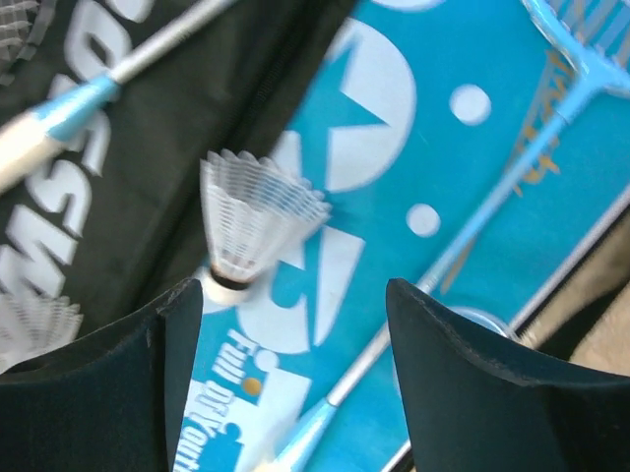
Along the viewing direction, how far away is the point at <441, 150>? Give it in centimetres. Number only. 22.0
State how much farther from the camera the point at <419, 169> is than the point at <439, 414>. Give it in centimetres. Number only. 12.7
Can you estimate how far the point at <535, 93> is from the point at <441, 150>? Give it in centimetres. Number only. 5.0
Depth reading at the point at <479, 391>? Give it in centimetres. Number only. 7.5
I'm wondering how far the point at <419, 169> is from the point at <439, 414>. Give it in centimetres. Number only. 14.9
Tell which is farther away: the point at <38, 68> or the point at <544, 233>. point at <38, 68>
